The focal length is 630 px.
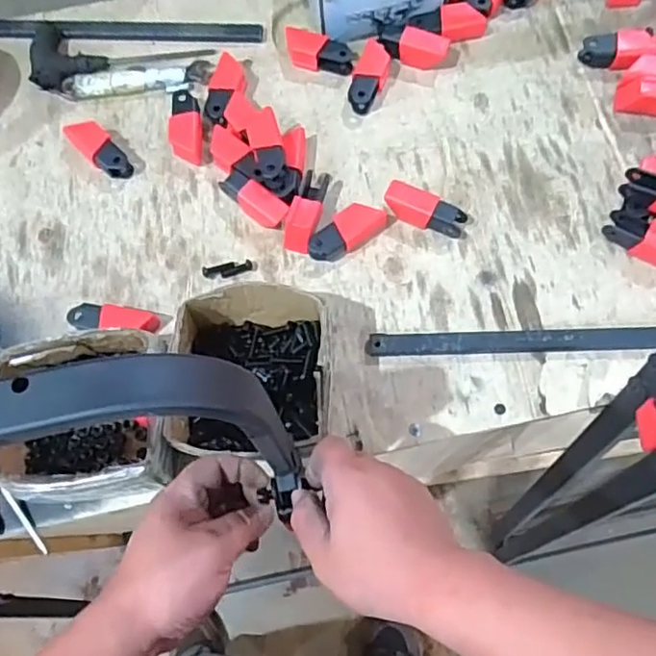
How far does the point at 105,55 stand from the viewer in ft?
2.510

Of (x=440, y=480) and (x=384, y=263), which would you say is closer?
(x=384, y=263)

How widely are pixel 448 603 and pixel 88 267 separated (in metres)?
0.511

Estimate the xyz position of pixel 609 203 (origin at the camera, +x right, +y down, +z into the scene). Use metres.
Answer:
(0.306, -0.136, 0.684)

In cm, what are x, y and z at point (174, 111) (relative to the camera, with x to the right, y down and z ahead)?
(-17.5, -24.8, 71.8)

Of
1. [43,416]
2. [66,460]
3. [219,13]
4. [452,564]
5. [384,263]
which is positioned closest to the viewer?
[43,416]

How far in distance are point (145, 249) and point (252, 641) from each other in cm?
87.5

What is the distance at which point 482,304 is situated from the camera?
25.44 inches

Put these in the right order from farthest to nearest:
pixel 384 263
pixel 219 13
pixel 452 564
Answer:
pixel 219 13, pixel 384 263, pixel 452 564

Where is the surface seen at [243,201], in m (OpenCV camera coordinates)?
(-0.089, -0.134, 0.663)

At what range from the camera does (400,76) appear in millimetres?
760

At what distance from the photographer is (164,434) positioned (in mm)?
535

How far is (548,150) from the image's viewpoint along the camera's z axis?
2.343 ft

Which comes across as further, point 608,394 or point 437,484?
point 437,484

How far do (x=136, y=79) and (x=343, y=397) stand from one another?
1.492 ft

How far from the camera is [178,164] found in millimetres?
719

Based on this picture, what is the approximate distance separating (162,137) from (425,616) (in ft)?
1.942

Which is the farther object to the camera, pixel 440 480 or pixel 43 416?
pixel 440 480

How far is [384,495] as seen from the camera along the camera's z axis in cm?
39.2

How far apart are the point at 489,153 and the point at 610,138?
0.141 m

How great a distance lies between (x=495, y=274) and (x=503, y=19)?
35.1 cm

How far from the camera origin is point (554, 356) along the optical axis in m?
0.623

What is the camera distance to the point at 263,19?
2.574 feet
